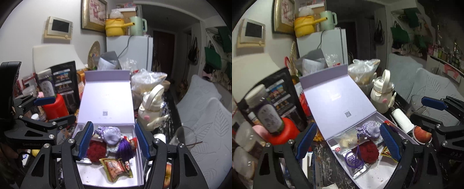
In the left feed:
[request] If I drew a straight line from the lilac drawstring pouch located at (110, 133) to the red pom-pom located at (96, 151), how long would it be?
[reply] 71 mm
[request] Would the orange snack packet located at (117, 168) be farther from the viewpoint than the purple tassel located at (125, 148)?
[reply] No
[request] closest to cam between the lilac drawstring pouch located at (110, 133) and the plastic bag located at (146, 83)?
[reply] The lilac drawstring pouch
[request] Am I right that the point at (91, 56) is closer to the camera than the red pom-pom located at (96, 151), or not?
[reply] No
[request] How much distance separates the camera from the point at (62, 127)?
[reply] 114 mm
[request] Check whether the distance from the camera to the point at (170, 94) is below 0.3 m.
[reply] No
